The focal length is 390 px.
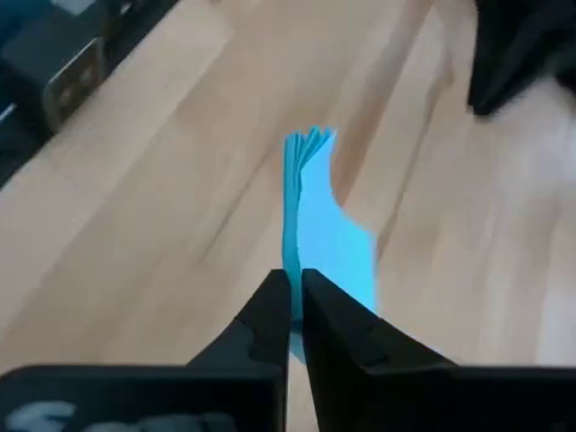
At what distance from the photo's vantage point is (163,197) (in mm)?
230

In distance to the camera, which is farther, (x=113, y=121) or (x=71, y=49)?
(x=113, y=121)

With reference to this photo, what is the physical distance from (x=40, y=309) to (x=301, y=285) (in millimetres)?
157

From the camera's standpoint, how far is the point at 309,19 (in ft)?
1.087

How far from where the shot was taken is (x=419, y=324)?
306 millimetres

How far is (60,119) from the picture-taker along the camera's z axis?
0.198 meters

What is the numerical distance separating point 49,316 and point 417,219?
275mm

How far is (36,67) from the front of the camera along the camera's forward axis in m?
0.163

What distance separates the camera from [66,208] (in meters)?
0.201

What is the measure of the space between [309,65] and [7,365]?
28.4cm

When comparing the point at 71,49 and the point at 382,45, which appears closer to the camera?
the point at 71,49

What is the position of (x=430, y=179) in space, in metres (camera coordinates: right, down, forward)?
(0.124, -0.032, 0.355)

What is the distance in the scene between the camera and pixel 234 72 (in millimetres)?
279

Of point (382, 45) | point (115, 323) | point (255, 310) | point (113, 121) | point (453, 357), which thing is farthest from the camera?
point (382, 45)

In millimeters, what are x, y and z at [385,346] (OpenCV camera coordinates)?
(16, 21, 65)

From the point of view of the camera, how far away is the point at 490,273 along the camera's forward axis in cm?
36.3

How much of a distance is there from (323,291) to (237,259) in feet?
0.521

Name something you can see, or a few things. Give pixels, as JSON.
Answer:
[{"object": "box", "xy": [300, 267]}]
